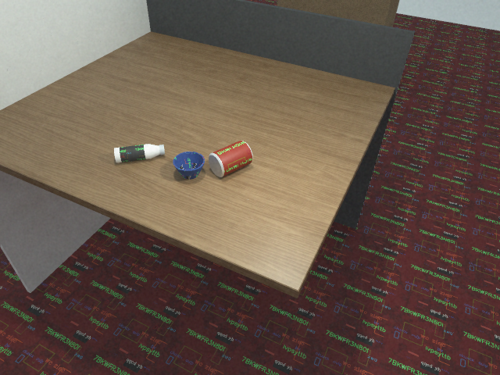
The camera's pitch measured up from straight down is 48°.
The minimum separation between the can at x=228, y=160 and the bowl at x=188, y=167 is 1.3 cm.
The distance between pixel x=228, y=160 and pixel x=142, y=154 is 26.3 cm.
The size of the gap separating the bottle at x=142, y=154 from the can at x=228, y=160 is 14.3 cm.
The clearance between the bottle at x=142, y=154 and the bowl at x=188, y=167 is 6.9 cm.
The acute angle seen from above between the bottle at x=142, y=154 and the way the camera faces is 75°.
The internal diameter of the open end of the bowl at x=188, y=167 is 8.1 cm.
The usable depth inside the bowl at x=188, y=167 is 4.4 cm.
